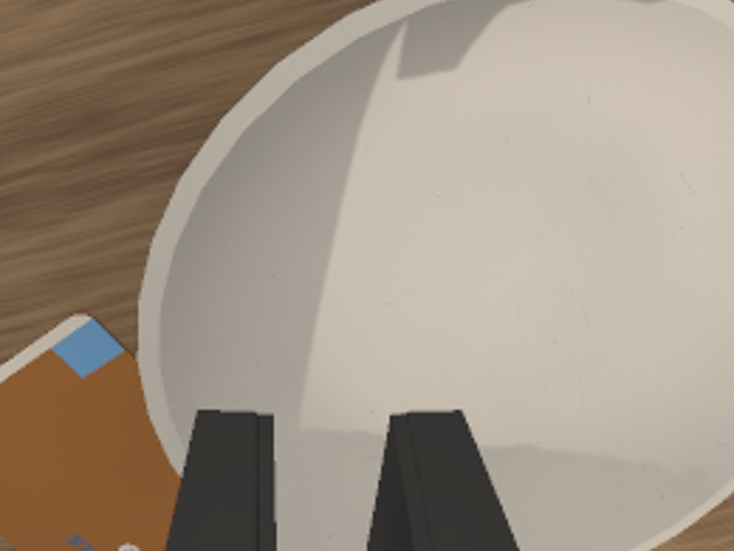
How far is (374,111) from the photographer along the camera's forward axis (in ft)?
0.40

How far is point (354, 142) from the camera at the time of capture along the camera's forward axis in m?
0.13

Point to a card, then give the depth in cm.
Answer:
[69,461], 15.8 cm

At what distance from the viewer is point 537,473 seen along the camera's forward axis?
0.16m

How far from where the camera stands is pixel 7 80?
0.12 m

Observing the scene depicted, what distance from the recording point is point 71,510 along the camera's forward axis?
0.16 meters

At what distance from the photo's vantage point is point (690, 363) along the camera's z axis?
0.495ft

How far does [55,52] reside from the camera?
0.12 meters

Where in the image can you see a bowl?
(512,255)

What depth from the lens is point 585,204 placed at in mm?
138
